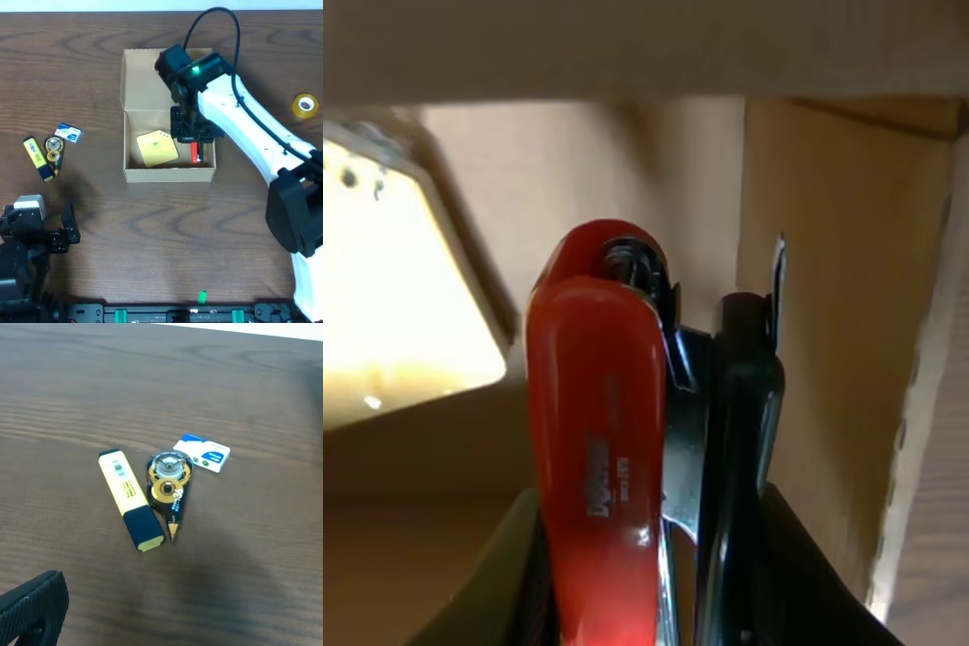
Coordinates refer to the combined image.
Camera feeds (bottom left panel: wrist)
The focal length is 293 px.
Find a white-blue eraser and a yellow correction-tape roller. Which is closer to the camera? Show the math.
White-blue eraser: pixel (203, 453), depth ~ 30.1 cm
Yellow correction-tape roller: pixel (169, 485), depth ~ 27.0 cm
Comparison: 27.0 < 30.1
Closer to the camera: yellow correction-tape roller
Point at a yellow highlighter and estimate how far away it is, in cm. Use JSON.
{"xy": [129, 499], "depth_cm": 25.3}
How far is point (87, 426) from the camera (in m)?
0.336
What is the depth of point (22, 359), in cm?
42.6
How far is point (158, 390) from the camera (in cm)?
39.6
